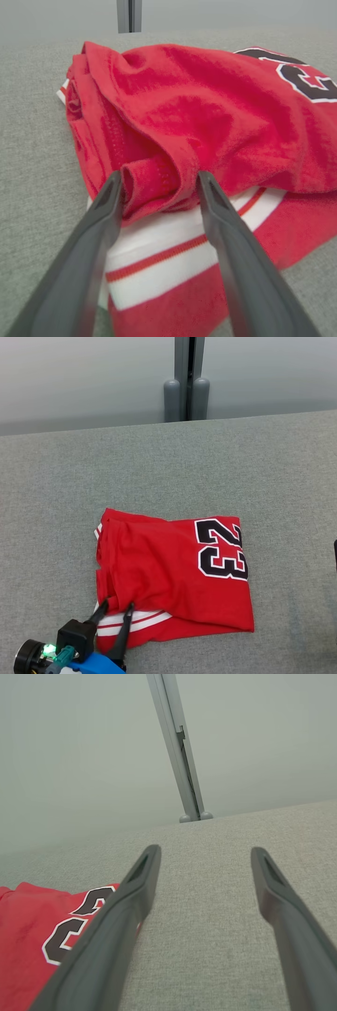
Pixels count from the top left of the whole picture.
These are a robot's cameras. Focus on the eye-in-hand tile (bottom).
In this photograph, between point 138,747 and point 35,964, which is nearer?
point 35,964

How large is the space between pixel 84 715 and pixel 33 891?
50.6 cm

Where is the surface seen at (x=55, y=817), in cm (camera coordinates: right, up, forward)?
(-38.0, 8.5, 84.9)

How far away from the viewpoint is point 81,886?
13.38 inches

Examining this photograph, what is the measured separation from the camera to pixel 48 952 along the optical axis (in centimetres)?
21.4

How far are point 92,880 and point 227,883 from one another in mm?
196

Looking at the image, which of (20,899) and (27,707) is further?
(27,707)

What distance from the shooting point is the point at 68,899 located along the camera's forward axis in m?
0.268

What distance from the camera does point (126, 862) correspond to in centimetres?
36.3

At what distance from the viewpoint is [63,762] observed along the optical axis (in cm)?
72.4

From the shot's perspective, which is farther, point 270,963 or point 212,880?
point 212,880

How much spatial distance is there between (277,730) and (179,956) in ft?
1.896

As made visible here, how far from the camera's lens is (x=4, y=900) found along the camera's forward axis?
0.281 m

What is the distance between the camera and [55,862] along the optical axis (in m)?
0.437

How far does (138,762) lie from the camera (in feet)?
2.213

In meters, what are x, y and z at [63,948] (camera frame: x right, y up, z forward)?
(-0.090, -0.091, 0.212)

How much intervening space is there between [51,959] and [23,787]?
0.751 meters
